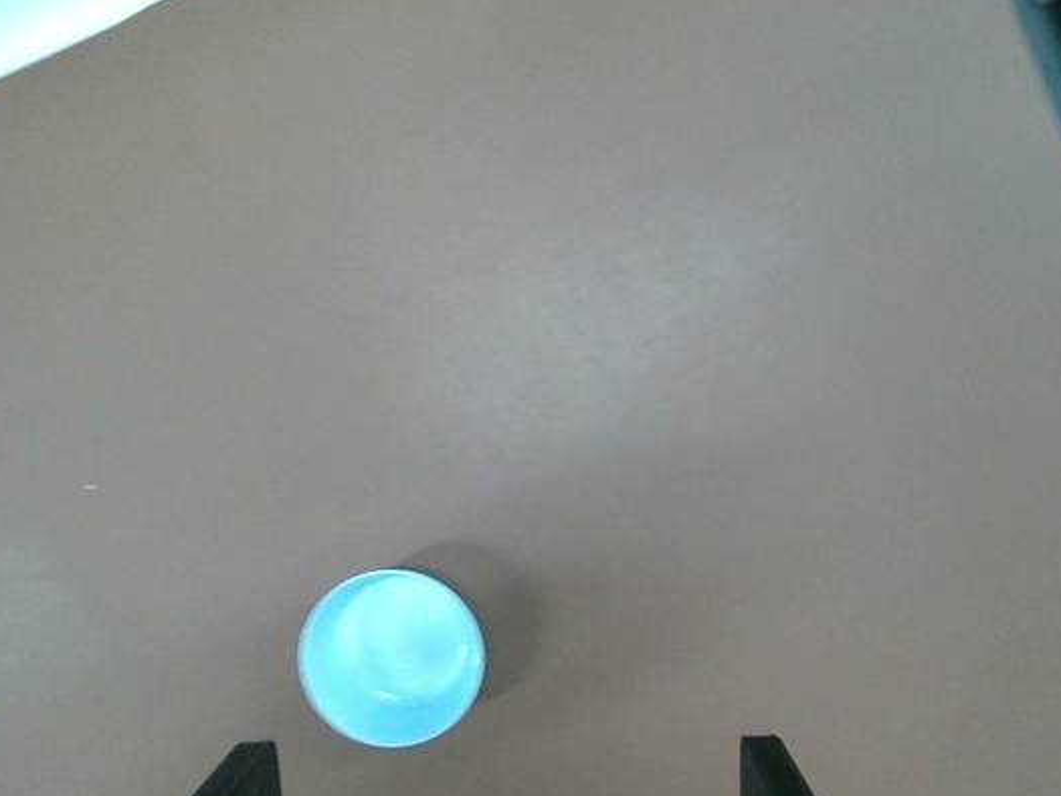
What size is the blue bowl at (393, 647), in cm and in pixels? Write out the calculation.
Real span ≈ 12.3 cm
Opposite edges: (300, 658), (484, 658)
Apparent span = 484 − 300 = 184 px
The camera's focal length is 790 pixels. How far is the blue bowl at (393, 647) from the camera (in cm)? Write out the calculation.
Depth = focal length × real span ÷ apparent span = 790 × 12.3 ÷ 184 = 52.8 cm
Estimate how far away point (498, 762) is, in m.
0.566
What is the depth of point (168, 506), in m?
0.554
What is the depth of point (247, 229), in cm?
54.5
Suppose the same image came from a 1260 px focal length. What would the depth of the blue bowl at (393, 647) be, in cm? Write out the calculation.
Depth = focal length × real span ÷ apparent span = 1260 × 12.3 ÷ 184 = 84.2 cm
